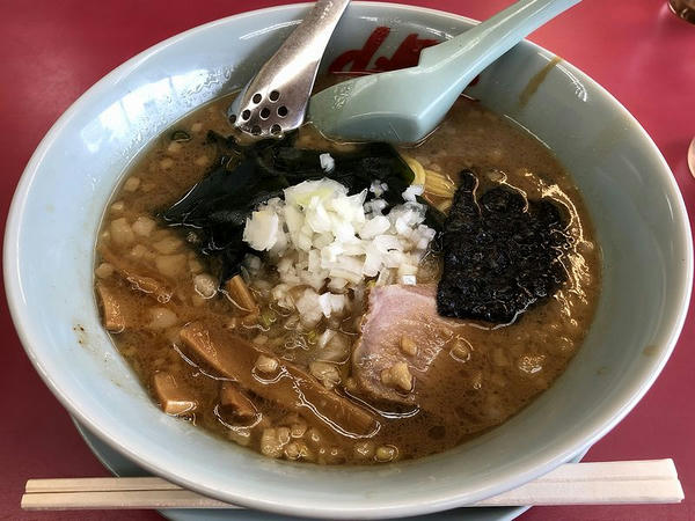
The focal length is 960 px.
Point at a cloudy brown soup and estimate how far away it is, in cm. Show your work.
Position in the image: (342, 288)
Endpoints: (99, 292), (599, 288)
Size in the image = √((599 − 99)² + (292 − 288)²) = 500 px
True size ≈ 17.6 cm
Distance = focal length × true size ÷ size in the image = 960 × 17.6 ÷ 500 = 33.8 cm
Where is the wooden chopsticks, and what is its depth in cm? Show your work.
Position in the image: (532, 492)
Endpoints: (22, 497), (680, 488)
Size in the image = √((680 − 22)² + (497 − 488)²) = 658 px
True size ≈ 19.8 cm
Distance = focal length × true size ÷ size in the image = 960 × 19.8 ÷ 658 = 28.9 cm
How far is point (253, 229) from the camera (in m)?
0.349
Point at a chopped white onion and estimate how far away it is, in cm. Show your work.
Position in the image: (336, 244)
Endpoints: (248, 258), (433, 230)
Size in the image = √((433 − 248)² + (258 − 230)²) = 187 px
True size ≈ 6.8 cm
Distance = focal length × true size ÷ size in the image = 960 × 6.8 ÷ 187 = 34.9 cm
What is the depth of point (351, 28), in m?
0.391
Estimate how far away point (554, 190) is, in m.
0.367
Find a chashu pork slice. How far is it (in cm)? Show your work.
Position in the image: (403, 346)
Endpoints: (394, 403), (412, 285)
Size in the image = √((412 − 394)² + (403 − 285)²) = 119 px
True size ≈ 4.1 cm
Distance = focal length × true size ÷ size in the image = 960 × 4.1 ÷ 119 = 33.1 cm
